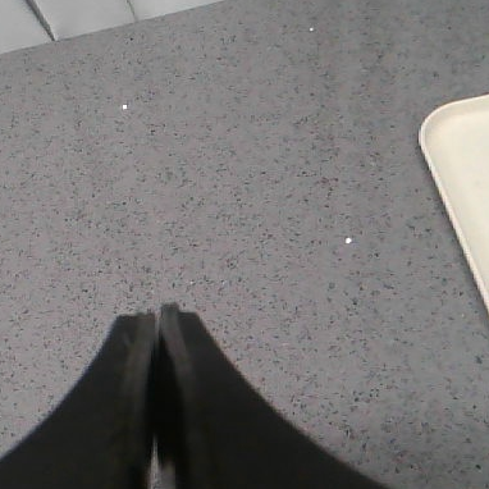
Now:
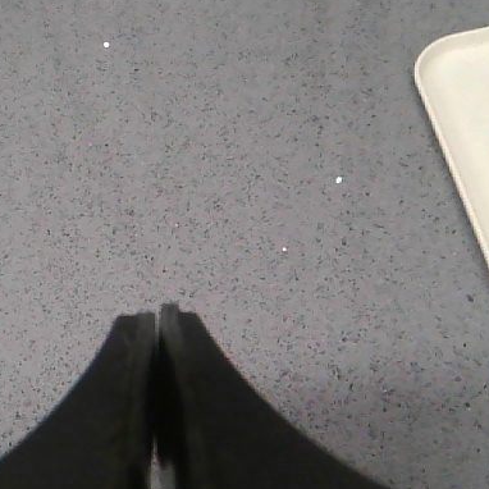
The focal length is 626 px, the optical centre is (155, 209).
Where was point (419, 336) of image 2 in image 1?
[429, 396]
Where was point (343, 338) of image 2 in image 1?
[356, 398]
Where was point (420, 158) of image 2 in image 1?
[427, 220]
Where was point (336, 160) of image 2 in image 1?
[345, 221]
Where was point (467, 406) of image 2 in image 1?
[478, 468]
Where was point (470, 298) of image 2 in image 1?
[478, 360]
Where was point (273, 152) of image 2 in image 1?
[284, 213]
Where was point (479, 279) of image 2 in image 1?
[487, 341]
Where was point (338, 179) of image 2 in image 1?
[348, 240]
